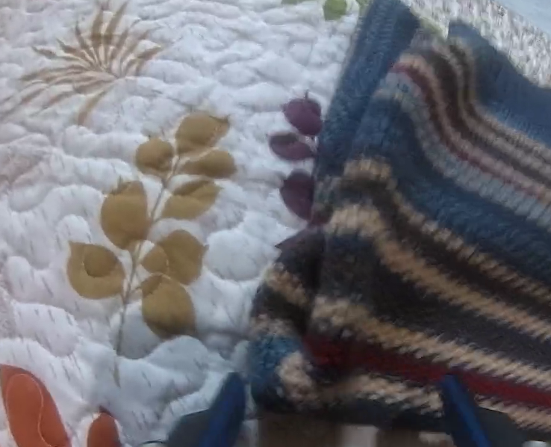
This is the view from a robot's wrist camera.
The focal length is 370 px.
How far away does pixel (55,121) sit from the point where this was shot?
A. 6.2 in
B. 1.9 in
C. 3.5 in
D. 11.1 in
A. 6.2 in
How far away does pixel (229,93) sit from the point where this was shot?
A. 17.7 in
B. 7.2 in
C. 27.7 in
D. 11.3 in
B. 7.2 in
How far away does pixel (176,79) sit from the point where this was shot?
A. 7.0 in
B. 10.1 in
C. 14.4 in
A. 7.0 in
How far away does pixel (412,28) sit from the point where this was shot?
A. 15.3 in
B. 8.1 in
B. 8.1 in
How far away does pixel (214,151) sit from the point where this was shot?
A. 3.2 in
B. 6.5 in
B. 6.5 in
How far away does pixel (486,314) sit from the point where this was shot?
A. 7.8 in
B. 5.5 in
B. 5.5 in
